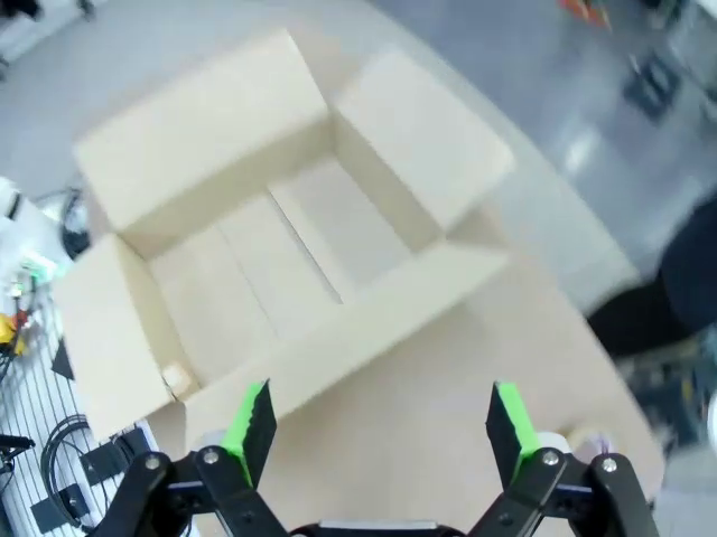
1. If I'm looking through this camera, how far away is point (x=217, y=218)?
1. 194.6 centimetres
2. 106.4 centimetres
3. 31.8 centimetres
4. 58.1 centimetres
4.
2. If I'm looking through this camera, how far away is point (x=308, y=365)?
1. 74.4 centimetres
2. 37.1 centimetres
2.
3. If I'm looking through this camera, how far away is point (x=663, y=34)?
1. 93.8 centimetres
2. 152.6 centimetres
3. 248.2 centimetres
3.
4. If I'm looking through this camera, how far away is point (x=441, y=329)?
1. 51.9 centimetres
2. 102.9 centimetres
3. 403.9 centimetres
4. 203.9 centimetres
1.
